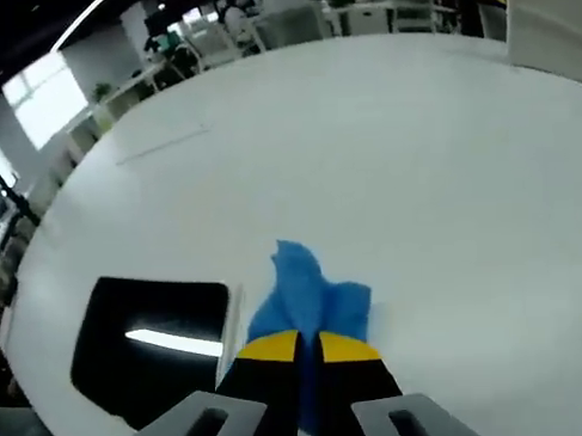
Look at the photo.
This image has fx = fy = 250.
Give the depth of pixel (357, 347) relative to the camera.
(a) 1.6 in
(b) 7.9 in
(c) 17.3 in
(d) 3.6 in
(d)
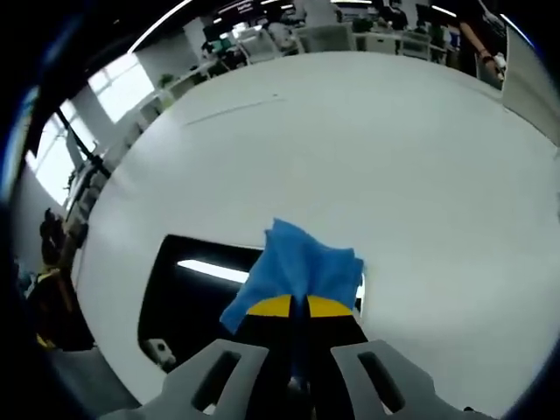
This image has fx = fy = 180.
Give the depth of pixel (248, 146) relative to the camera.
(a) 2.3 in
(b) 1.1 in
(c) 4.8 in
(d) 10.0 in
(d)
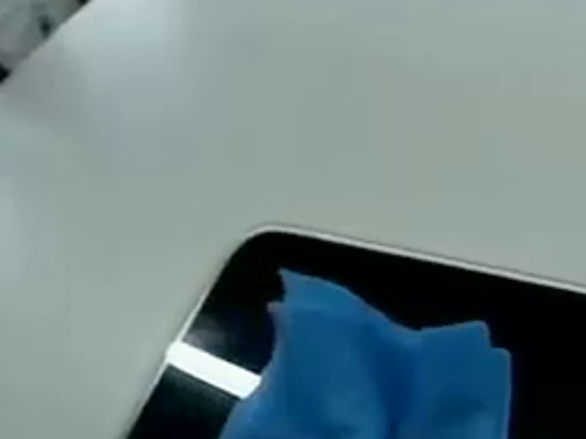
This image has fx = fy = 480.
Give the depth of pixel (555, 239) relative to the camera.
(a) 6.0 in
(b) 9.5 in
(a)
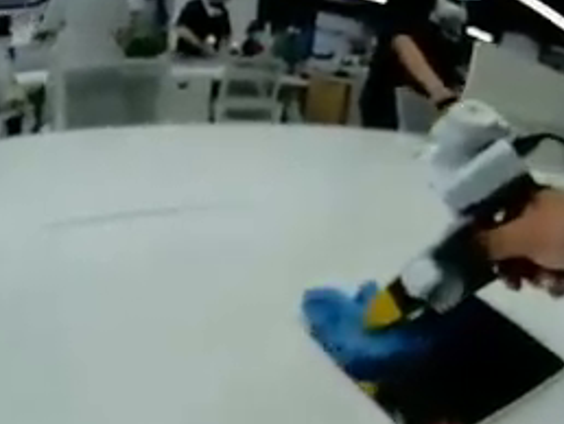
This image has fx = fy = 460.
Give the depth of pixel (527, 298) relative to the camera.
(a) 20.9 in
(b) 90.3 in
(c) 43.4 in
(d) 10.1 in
(a)
